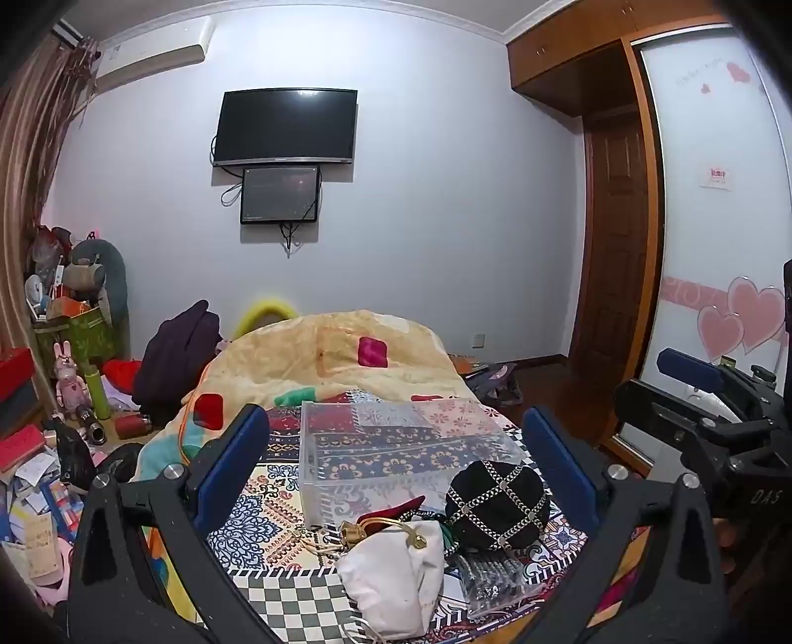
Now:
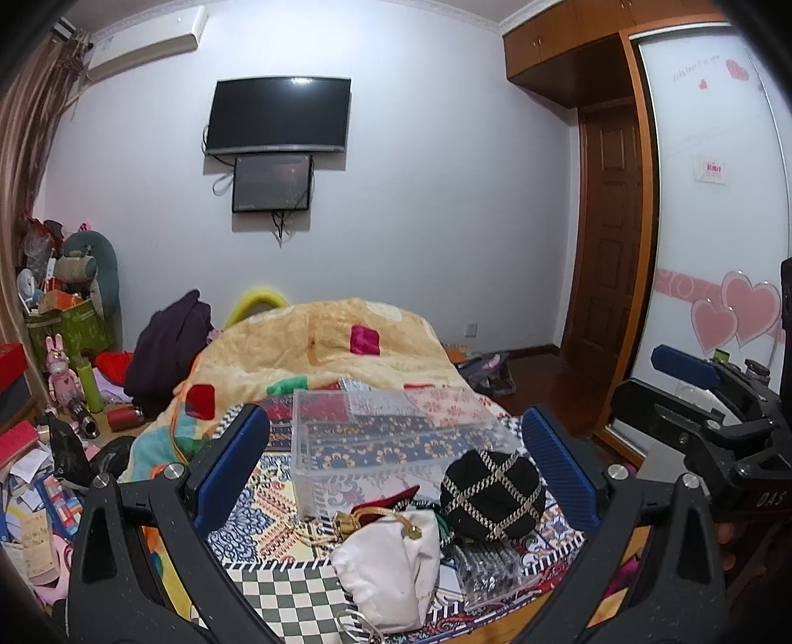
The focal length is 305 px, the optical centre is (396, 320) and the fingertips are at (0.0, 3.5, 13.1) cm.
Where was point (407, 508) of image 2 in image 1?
[412, 518]
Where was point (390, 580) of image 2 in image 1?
[395, 588]
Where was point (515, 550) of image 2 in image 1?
[519, 560]
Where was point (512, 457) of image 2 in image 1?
[517, 468]
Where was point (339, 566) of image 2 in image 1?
[344, 575]
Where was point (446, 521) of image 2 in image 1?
[451, 531]
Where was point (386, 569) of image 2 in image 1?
[391, 577]
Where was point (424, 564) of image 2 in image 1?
[429, 573]
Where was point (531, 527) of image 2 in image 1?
[536, 537]
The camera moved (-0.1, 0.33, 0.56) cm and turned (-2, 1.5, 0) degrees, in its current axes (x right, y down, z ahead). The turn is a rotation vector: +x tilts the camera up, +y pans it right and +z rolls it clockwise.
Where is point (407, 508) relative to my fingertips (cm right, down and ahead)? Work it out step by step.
In image 1: (412, 518)
Lens distortion: too large to triangulate
Estimated depth ~ 23.8 cm
Right of the camera ~ 1.0 cm
Down from the camera ~ 17.0 cm
From the fingertips = (right, down, depth) - fingertips = (1.0, 17.0, 23.8) - (0.0, 3.5, 13.1) = (1.0, 13.5, 10.7) cm
Between the fingers? no
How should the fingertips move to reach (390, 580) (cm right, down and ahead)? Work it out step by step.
In image 1: (395, 588)
Lens distortion: too large to triangulate
Estimated depth ~ 16.7 cm
Right of the camera ~ -0.4 cm
Down from the camera ~ 19.6 cm
From the fingertips = (right, down, depth) - fingertips = (-0.4, 19.6, 16.7) - (0.0, 3.5, 13.1) = (-0.4, 16.1, 3.6) cm
Between the fingers? no
